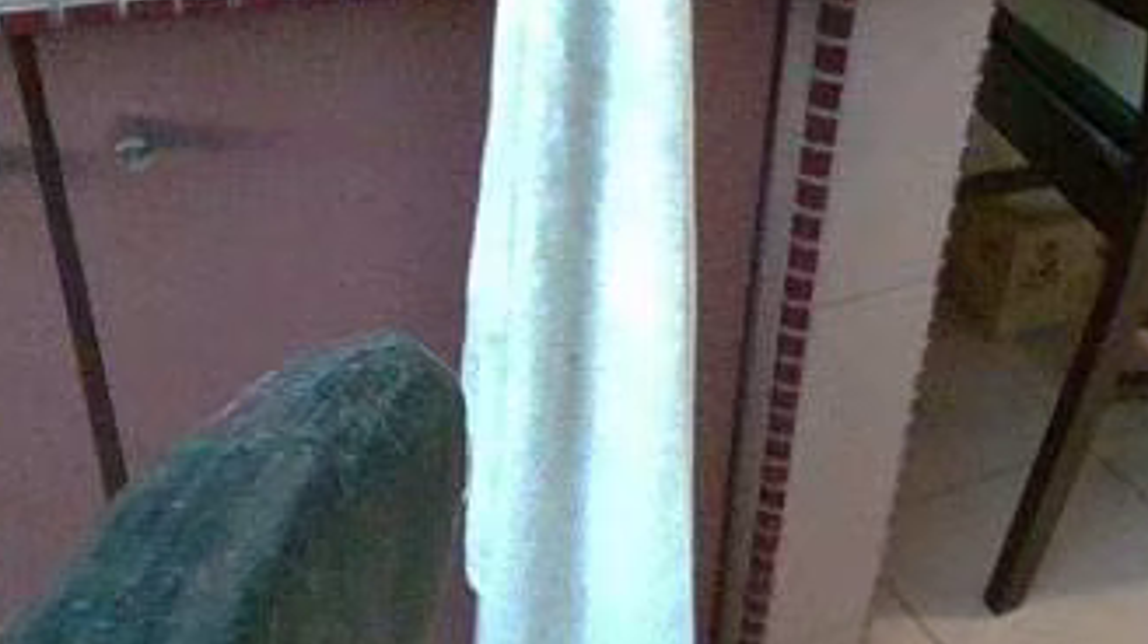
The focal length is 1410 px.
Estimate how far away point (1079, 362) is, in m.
1.037
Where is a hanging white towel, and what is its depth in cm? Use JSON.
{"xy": [575, 173], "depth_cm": 55.5}
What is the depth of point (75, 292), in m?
0.587
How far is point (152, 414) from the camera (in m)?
0.639
